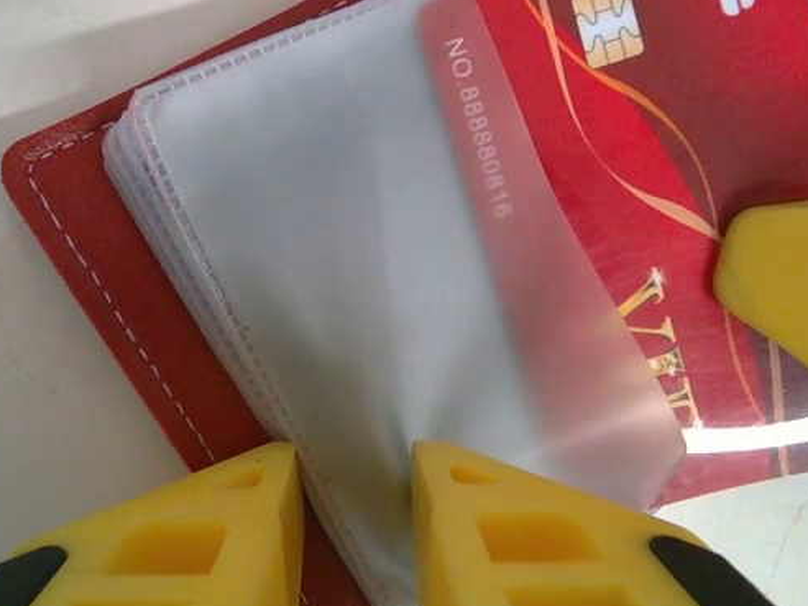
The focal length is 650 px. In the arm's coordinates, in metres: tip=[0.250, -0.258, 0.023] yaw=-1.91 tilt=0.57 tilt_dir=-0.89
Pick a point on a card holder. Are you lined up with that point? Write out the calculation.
Card holder: at (84, 220)
Going straight down, the gripper lands at: (356, 475)
Error right in the picture ≈ -0.037 m
Error up in the picture ≈ 0.037 m
Picture right, in the arm's axes = (cos(yaw), sin(yaw)) = (cos(-1.91), sin(-1.91)) = (-0.333, -0.943)
Picture up, in the arm's axes = (-sin(yaw), cos(yaw)) = (0.943, -0.333)
Move = error right * picture right + error up * picture up = -0.037 * (-0.333, -0.943) + 0.037 * (0.943, -0.333) = (0.047, 0.023) m
Goal = tip + move = (0.250, -0.258) + (0.047, 0.023) = (0.297, -0.235) m
Length of the move = sqrt(0.047^2 + 0.023^2) = 0.052 m
Lined up (within 0.02 m)? 0.052 >= 0.02, so no
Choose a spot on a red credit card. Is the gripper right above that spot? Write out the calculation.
Red credit card: at (674, 122)
Going straight down, the gripper lands at: (356, 475)
Error right in the picture ≈ 0.045 m
Error up in the picture ≈ 0.051 m
Picture right, in the arm's axes = (cos(yaw), sin(yaw)) = (cos(-1.91), sin(-1.91)) = (-0.333, -0.943)
Picture up, in the arm's axes = (-sin(yaw), cos(yaw)) = (0.943, -0.333)
Move = error right * picture right + error up * picture up = 0.045 * (-0.333, -0.943) + 0.051 * (0.943, -0.333) = (0.033, -0.059) m
Goal = tip + move = (0.250, -0.258) + (0.033, -0.059) = (0.283, -0.317) m
Length of the move = sqrt(0.033^2 + (-0.059)^2) = 0.068 m
Lined up (within 0.02 m)? 0.068 >= 0.02, so no
